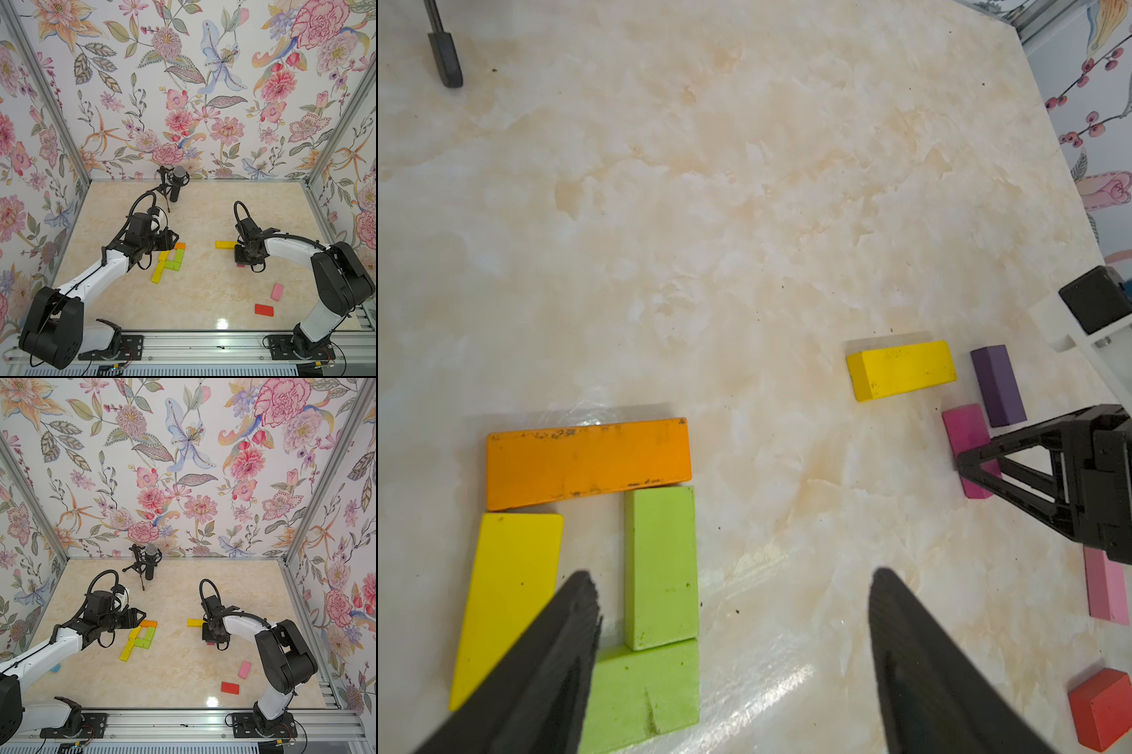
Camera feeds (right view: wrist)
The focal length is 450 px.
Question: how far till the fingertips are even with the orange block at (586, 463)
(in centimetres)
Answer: 8.9 centimetres

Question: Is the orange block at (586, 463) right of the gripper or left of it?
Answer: left

